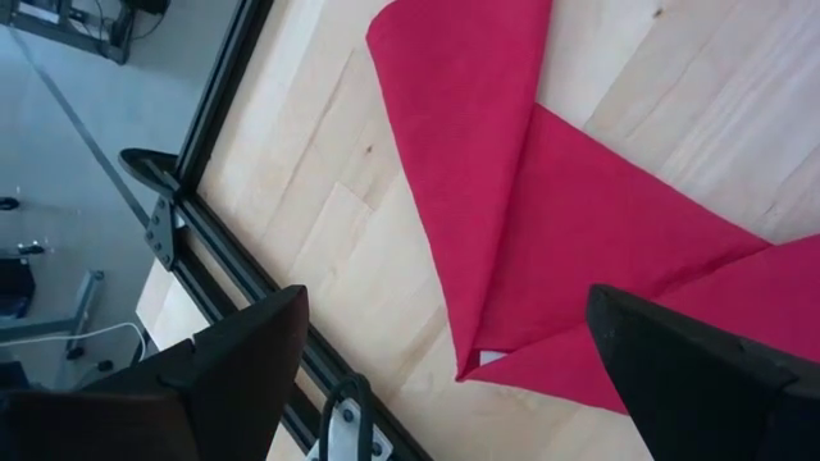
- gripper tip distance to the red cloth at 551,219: 15.2 centimetres
